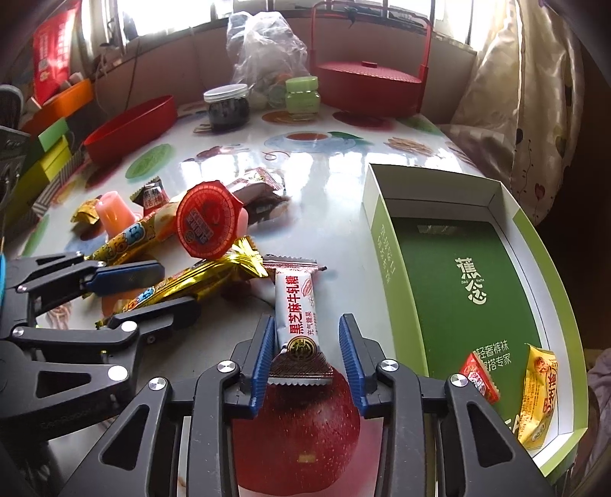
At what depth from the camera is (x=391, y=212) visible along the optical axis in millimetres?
181

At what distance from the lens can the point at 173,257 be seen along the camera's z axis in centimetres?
16.1

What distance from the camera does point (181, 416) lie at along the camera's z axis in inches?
2.38

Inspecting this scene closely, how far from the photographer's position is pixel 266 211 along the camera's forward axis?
0.187 m

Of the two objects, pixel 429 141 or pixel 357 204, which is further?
pixel 429 141

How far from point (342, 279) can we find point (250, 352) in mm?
81

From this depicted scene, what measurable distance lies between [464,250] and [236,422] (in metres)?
0.199

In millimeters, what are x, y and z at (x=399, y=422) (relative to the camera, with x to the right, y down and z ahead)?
(27, 46, 51)

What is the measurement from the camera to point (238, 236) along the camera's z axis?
0.134m

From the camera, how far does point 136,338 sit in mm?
81

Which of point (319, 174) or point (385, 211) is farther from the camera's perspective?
point (319, 174)

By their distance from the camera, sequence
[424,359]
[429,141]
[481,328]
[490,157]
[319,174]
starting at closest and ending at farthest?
[424,359] < [481,328] < [319,174] < [429,141] < [490,157]

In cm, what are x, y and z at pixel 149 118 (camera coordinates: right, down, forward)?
(-27.0, -24.6, 28.5)

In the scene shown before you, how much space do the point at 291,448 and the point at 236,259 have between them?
0.110 metres

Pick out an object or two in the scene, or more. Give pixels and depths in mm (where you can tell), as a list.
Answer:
- red oval tray [130, 130]: 270 mm
- red candy [479, 377]: 96 mm
- green-and-white box [376, 229]: 156 mm
- dark jar [227, 105]: 283 mm
- handle [425, 54]
- green jar [302, 96]: 291 mm

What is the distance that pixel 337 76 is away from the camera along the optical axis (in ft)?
0.999

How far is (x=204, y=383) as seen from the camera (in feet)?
0.220

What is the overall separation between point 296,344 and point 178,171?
24.3 cm
